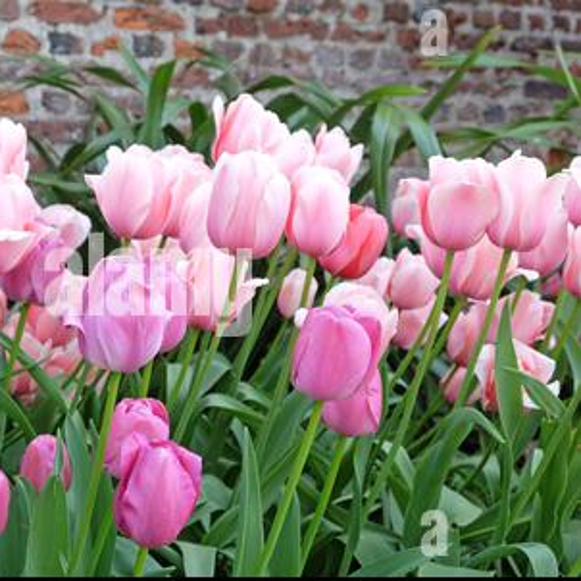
the tulip flower bud at pixel 156,491 depth estimate ... 1.30 m
width across the tulip flower bud at pixel 156,491 ... 0.05 m
the tulip stem at pixel 97,468 depth (from camera) ... 1.35 m
est. distance the tulip flower bud at pixel 156,491 to the tulip stem at pixel 97,468 ... 0.07 m
